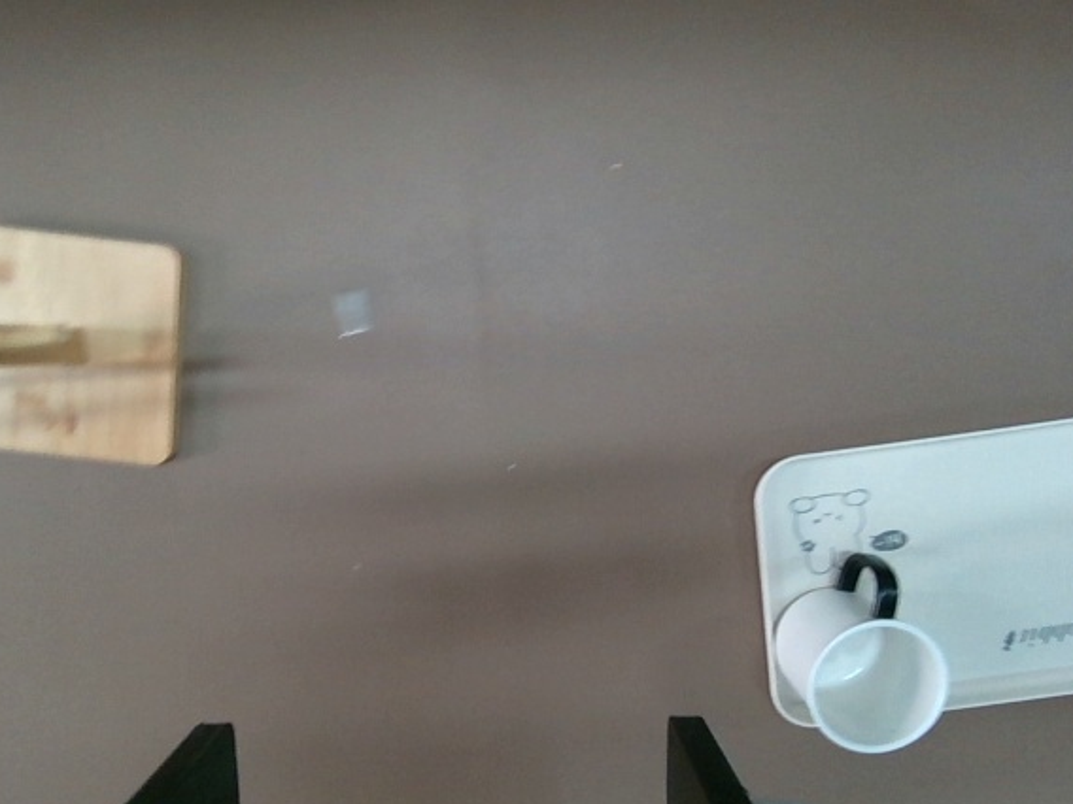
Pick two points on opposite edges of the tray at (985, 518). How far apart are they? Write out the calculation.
True span: about 21.4 cm
Edge pixels: (921, 439), (953, 705)
Span in pixels = sqrt((953 - 921)^2 + (705 - 439)^2) = 268 px
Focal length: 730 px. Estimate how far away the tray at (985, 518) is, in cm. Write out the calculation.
Depth = focal length * true span / span in pixels = 730 * 21.4 / 268 = 58.3 cm
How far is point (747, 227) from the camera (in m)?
0.524
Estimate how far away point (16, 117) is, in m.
0.513
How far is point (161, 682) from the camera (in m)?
0.575
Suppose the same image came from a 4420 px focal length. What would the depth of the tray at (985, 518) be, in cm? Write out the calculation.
Depth = focal length * true span / span in pixels = 4420 * 21.4 / 268 = 352.9 cm
